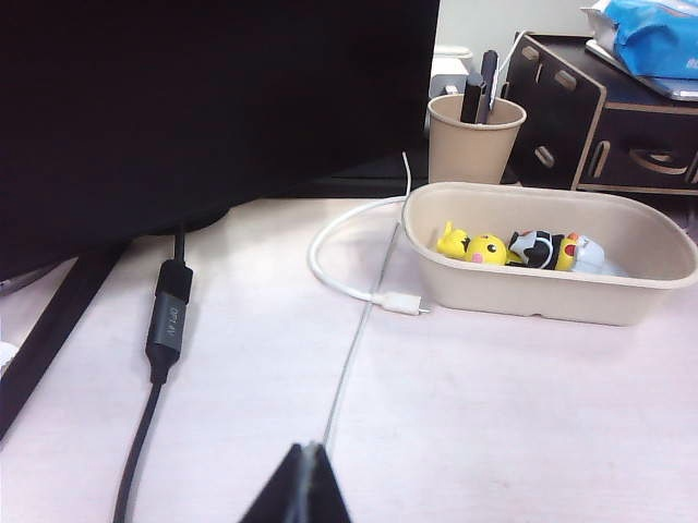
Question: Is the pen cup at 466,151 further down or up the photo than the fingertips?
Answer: up

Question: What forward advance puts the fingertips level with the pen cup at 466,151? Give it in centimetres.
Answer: 30.6

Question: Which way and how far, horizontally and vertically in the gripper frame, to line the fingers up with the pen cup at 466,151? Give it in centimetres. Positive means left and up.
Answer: [-8.8, -2.9]

